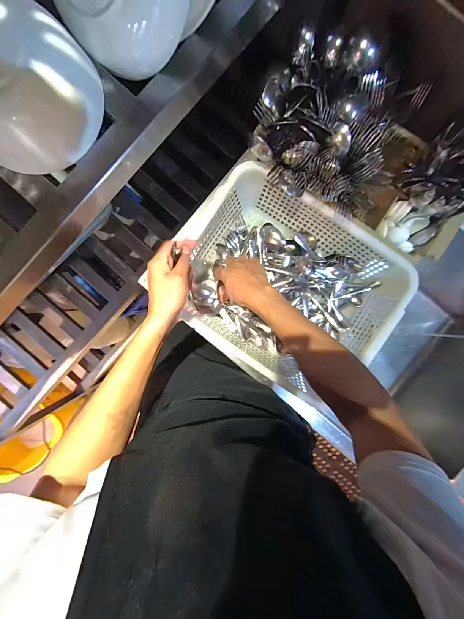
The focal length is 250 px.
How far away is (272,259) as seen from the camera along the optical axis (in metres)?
0.595

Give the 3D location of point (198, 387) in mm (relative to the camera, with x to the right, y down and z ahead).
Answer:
(-59, 135, 437)

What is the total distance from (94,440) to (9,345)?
66.4 centimetres

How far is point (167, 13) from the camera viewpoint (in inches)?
11.29

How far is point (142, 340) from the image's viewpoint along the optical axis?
378mm

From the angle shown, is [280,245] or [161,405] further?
[280,245]

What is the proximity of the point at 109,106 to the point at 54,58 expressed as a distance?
6.8cm

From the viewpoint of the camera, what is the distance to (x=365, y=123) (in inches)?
17.42

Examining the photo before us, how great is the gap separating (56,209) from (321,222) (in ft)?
1.552

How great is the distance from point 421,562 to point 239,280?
1.311 ft

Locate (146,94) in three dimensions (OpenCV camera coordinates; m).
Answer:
(-0.115, -0.289, 0.339)

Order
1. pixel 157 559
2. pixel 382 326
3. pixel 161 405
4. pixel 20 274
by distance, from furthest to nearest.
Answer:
pixel 382 326, pixel 161 405, pixel 20 274, pixel 157 559

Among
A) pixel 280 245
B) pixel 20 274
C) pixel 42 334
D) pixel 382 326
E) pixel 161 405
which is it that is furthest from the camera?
pixel 42 334

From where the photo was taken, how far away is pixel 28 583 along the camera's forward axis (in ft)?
0.549

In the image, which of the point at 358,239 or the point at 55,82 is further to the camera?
the point at 358,239

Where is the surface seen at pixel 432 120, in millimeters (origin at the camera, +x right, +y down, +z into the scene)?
(457, -430, 574)

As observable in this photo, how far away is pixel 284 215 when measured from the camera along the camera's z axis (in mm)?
579

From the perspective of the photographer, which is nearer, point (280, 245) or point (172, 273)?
point (172, 273)

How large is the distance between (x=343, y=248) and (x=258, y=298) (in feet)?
0.871

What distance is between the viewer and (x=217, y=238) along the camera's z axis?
587mm

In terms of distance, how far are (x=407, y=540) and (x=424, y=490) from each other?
5.3 cm

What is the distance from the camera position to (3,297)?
0.347 m

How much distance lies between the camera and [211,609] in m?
0.135
